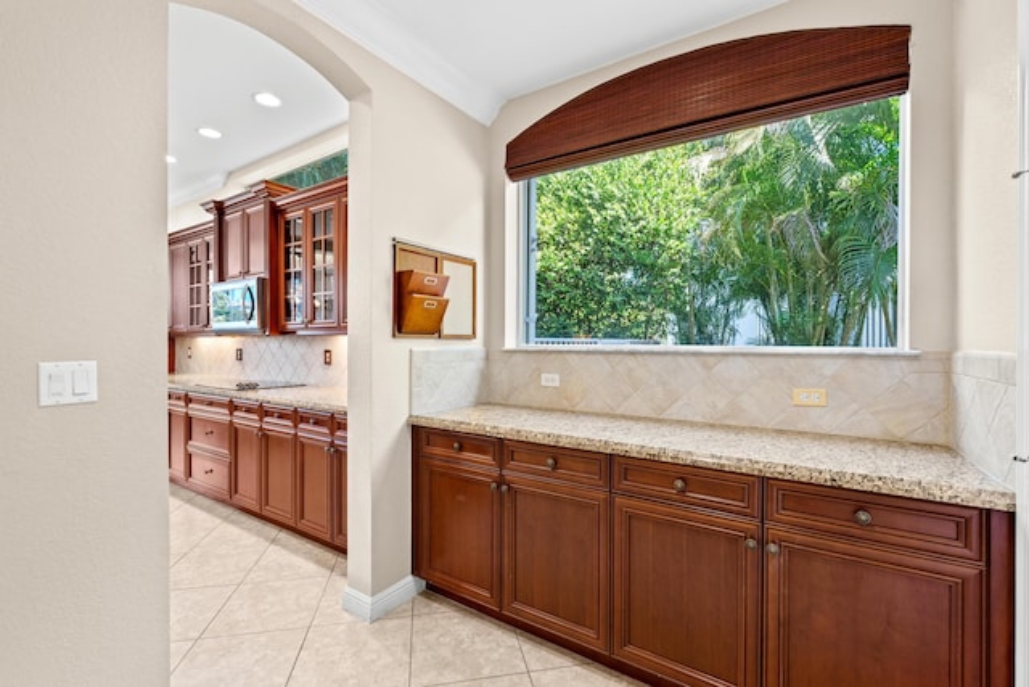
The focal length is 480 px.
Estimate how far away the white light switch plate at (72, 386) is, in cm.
125.7
